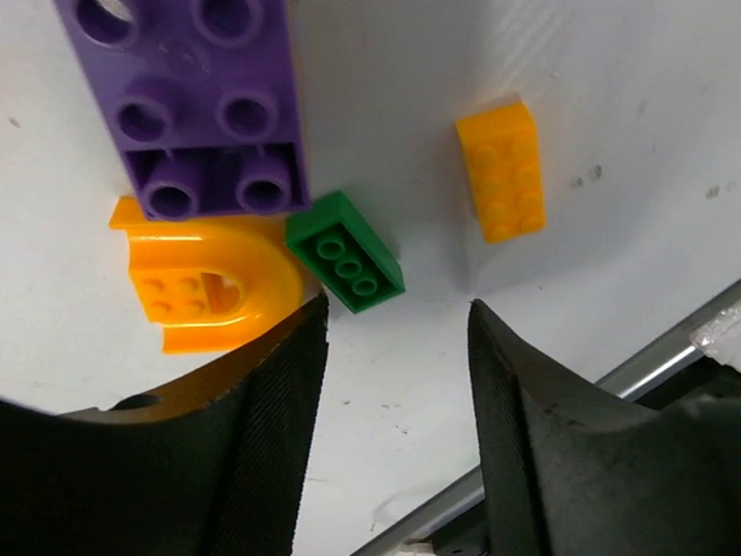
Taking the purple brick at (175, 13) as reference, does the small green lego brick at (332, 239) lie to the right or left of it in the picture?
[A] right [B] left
A

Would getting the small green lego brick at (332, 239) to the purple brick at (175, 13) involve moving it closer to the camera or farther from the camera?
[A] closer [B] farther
A

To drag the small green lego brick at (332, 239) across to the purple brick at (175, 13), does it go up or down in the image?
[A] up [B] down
A

